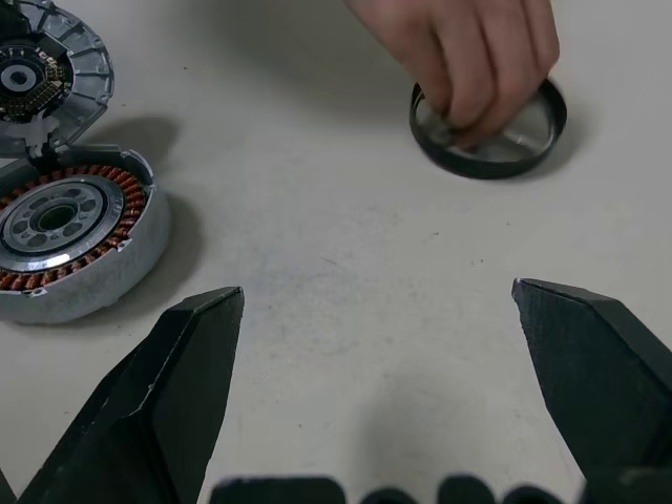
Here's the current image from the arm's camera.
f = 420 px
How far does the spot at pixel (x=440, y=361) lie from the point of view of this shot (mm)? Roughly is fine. Around 163 mm.
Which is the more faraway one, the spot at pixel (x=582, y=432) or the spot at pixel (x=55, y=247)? The more distant is the spot at pixel (x=55, y=247).
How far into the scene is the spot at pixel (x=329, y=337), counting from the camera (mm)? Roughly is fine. 172 mm from the camera.
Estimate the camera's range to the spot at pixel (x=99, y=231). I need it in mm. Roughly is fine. That's 181 mm.
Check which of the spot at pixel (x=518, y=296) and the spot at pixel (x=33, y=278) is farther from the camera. the spot at pixel (x=33, y=278)
